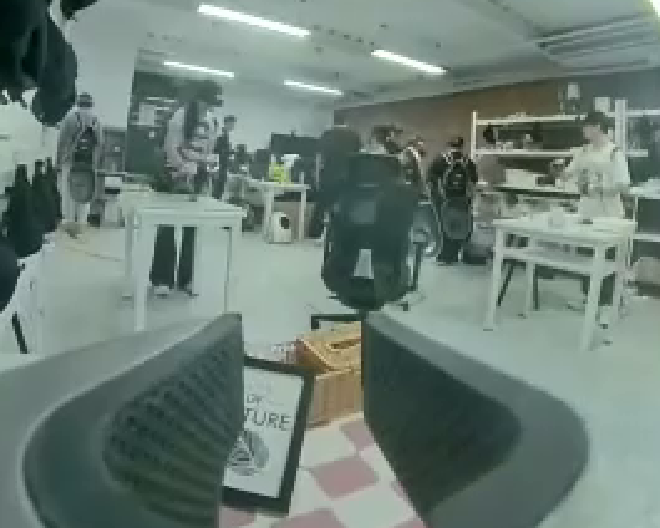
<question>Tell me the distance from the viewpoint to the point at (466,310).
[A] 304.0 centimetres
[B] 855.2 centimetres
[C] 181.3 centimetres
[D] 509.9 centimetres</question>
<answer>A</answer>
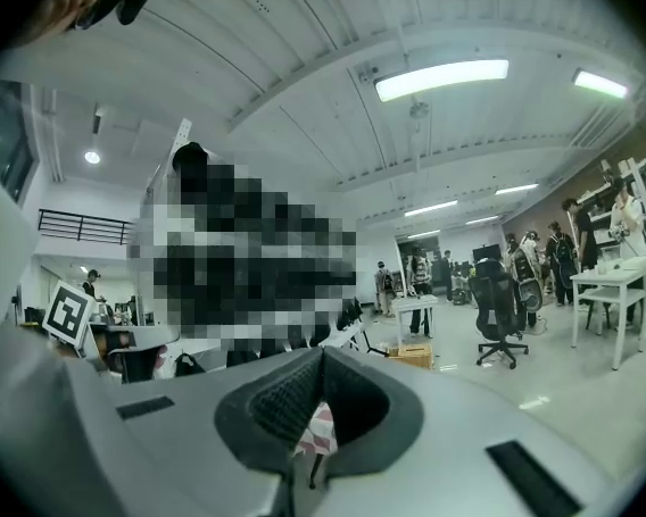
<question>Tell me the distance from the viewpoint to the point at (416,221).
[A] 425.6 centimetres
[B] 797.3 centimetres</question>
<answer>A</answer>
